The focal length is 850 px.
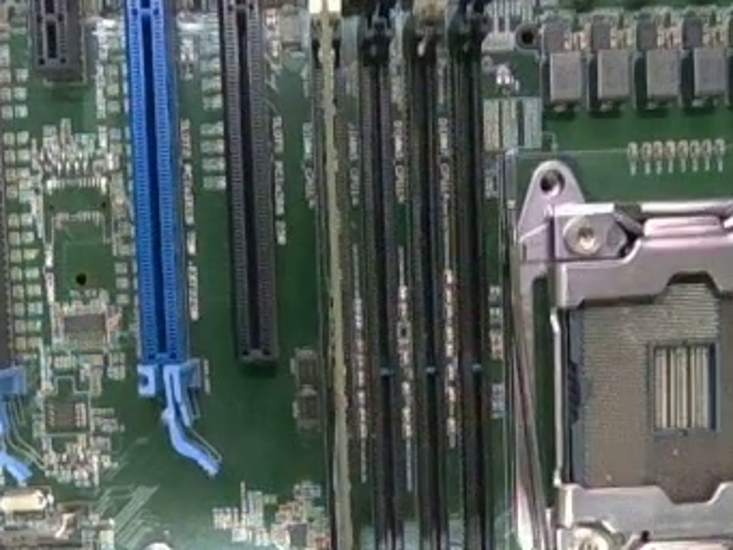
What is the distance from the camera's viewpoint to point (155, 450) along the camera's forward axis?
19.0 centimetres

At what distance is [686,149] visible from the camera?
0.651 feet

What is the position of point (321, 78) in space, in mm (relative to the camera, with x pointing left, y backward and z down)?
(10, -193, -43)

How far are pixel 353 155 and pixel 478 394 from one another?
0.199 feet

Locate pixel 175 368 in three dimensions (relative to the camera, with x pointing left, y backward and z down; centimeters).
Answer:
(4.2, -18.1, 2.0)

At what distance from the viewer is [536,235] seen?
0.194 m

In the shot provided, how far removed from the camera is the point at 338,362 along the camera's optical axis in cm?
19.2

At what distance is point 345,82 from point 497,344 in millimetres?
68

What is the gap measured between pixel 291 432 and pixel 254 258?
4.1 cm

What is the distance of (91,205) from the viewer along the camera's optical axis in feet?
0.629

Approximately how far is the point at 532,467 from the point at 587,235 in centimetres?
5.3

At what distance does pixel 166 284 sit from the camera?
0.187 metres

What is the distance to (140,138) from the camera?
188mm

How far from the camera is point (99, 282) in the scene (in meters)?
0.191
